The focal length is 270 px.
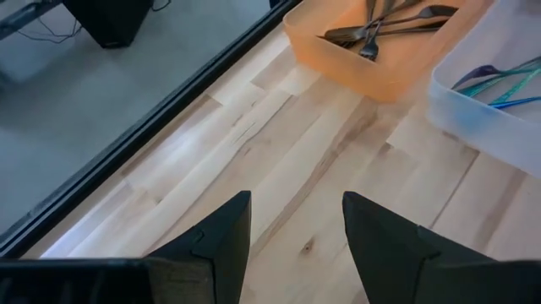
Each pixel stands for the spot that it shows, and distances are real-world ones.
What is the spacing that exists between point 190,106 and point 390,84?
28.5cm

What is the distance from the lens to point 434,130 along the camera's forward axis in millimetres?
318

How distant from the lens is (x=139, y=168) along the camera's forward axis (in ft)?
1.252

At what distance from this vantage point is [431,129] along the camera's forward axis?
1.049ft

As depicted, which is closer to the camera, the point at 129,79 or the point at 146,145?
the point at 146,145

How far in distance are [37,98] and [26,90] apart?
193 millimetres

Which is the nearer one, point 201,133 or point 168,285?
point 168,285

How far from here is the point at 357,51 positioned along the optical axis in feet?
1.326

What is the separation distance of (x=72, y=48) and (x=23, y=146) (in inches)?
39.22

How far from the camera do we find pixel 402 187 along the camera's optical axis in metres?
0.293

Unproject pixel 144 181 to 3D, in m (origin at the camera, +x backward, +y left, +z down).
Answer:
(-0.368, 0.173, 0.037)

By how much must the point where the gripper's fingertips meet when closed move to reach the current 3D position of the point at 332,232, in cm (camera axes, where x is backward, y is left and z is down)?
(-17.6, -5.2, 6.2)

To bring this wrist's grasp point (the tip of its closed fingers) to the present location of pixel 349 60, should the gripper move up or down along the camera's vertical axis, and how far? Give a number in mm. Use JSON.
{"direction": "up", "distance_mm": 134}

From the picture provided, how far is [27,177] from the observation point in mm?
1661

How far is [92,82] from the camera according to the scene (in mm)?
2025

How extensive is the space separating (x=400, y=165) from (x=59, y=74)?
2704 mm

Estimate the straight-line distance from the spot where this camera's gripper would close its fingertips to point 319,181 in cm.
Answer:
21.2

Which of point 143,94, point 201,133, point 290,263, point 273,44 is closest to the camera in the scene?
point 290,263

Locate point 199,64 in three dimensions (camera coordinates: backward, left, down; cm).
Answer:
(-185.9, 50.3, -61.3)

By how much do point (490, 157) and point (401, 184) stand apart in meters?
0.097

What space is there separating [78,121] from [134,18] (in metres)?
0.990

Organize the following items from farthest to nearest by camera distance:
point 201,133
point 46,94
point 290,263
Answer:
point 46,94
point 201,133
point 290,263

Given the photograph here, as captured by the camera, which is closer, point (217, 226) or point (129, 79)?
point (217, 226)

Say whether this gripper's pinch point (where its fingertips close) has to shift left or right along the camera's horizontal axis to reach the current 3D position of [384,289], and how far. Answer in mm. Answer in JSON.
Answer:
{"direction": "right", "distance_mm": 21}

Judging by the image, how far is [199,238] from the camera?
0.220 ft

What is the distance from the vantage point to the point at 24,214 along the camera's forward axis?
1.514 meters

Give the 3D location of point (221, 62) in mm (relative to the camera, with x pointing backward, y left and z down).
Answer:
(-439, 82, -148)
